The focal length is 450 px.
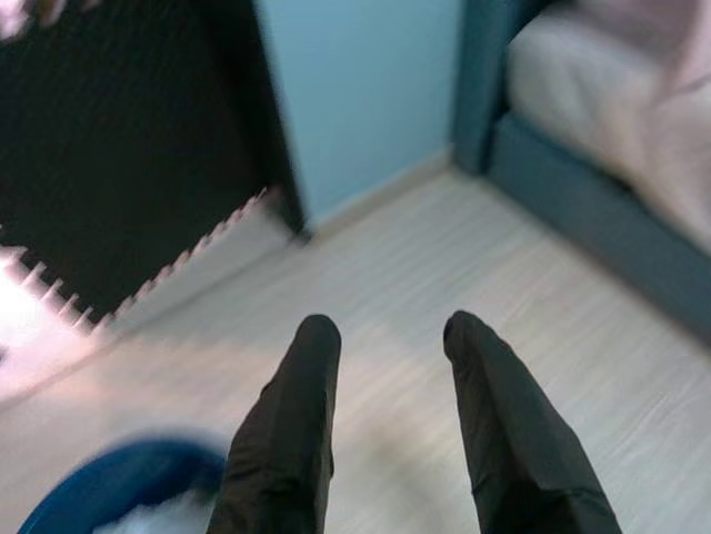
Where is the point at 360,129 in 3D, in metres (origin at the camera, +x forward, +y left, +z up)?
(0.881, -0.001, 0.267)

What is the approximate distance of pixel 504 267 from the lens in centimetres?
95.4

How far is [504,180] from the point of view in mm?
1021

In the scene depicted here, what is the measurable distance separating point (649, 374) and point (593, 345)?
0.099 m

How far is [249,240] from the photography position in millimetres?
1037

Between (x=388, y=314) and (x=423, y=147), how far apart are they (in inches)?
15.73

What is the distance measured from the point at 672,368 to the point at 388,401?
513mm

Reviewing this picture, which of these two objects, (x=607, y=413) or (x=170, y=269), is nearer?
(x=607, y=413)

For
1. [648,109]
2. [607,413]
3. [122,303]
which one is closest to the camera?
[648,109]

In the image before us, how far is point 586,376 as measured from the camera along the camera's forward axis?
0.812 m

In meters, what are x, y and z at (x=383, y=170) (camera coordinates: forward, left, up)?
(1.001, -0.053, 0.212)

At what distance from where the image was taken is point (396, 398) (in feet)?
2.647

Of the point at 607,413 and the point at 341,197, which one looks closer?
the point at 607,413

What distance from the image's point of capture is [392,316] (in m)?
0.900

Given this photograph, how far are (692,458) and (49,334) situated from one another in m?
1.175

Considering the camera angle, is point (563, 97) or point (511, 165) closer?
point (563, 97)

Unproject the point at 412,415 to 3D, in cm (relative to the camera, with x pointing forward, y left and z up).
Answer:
(78.9, -9.2, -26.0)

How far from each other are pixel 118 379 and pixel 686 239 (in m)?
1.023

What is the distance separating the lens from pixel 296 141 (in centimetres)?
80.9

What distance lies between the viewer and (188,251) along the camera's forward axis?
0.985 meters

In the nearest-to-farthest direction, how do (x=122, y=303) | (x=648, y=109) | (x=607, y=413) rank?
(x=648, y=109), (x=607, y=413), (x=122, y=303)

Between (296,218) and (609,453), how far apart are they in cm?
70.5

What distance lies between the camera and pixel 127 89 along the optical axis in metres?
0.685
